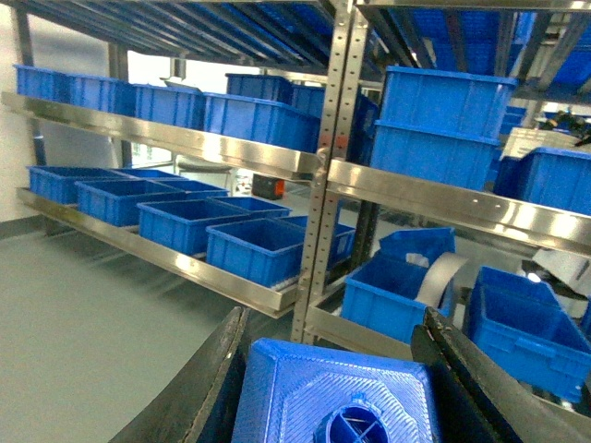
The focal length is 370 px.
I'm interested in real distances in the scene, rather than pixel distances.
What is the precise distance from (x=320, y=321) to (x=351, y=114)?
77.3 cm

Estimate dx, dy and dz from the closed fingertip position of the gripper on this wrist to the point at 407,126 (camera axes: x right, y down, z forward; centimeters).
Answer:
(31.2, -33.6, 102.4)

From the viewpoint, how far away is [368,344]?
52.75 inches

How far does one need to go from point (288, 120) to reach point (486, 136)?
0.68m

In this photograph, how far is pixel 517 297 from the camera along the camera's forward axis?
1.55 metres

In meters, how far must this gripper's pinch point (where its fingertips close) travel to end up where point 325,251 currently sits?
1.39

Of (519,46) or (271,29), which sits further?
(271,29)

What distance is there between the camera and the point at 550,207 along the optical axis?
39.03 inches

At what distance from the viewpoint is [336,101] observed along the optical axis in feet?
4.34

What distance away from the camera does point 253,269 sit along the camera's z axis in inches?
61.33

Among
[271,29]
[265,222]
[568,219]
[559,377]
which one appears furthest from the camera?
[265,222]

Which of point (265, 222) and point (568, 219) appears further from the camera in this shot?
point (265, 222)

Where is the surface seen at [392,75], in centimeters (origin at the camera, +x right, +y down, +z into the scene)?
(27.6, -47.0, 112.1)

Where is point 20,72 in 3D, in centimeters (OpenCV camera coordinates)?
(-155.3, -87.4, 205.2)

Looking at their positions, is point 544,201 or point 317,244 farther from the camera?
point 317,244

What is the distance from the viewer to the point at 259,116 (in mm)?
1362

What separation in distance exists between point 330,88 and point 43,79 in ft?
5.33

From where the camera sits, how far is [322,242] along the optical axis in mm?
1488

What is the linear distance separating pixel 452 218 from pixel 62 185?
6.820ft

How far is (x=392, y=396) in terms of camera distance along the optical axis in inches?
2.99

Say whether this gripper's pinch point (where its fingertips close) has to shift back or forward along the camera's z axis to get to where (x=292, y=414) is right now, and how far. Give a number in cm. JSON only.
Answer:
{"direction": "back", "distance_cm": 3.1}

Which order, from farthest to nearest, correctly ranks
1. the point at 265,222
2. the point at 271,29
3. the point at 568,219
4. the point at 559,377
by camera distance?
1. the point at 265,222
2. the point at 271,29
3. the point at 559,377
4. the point at 568,219

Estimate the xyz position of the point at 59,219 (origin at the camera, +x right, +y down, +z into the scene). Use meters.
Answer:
(-1.412, -0.063, 2.159)

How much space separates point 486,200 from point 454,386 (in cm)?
107.6

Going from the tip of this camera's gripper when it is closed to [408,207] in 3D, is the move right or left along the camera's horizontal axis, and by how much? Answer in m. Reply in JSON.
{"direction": "right", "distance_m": 0.313}

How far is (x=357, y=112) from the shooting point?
53.60 inches

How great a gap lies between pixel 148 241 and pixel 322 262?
87.7 cm
